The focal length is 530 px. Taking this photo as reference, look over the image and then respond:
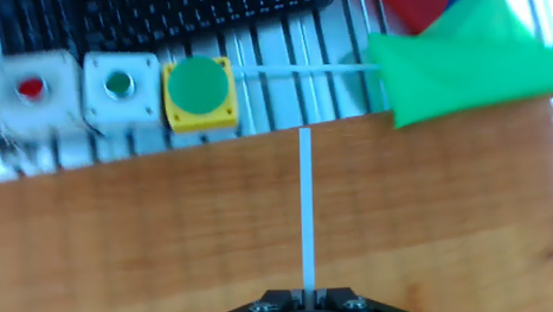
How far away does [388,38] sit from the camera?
2.072ft

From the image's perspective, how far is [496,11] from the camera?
663 mm

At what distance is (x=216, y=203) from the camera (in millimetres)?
613

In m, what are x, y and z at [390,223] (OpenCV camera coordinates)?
(0.134, 0.080, 0.621)

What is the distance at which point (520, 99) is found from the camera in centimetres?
65.5

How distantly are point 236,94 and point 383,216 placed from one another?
0.740 ft

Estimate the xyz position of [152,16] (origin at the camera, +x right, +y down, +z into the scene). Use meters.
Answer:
(-0.144, -0.162, 0.635)

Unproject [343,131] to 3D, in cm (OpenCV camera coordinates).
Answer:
(8.1, -3.0, 63.6)

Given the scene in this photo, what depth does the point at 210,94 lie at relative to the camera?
55.1 centimetres

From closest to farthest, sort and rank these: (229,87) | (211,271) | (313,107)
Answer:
(229,87) → (211,271) → (313,107)

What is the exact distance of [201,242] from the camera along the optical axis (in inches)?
23.82

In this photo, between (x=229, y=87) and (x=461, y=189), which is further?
(x=461, y=189)

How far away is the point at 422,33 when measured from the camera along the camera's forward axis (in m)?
0.650

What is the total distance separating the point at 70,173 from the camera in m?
0.611

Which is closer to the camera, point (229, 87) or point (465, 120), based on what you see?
point (229, 87)

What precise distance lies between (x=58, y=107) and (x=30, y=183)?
11.5 centimetres

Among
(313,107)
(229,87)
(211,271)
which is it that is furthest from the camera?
(313,107)

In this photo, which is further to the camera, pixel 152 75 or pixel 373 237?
pixel 373 237

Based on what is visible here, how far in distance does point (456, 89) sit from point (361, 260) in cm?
23.0

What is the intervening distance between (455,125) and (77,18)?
46.0 centimetres

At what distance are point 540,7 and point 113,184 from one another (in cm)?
57.3

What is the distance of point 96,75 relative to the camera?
55.8 cm

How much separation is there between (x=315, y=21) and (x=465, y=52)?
0.610 ft
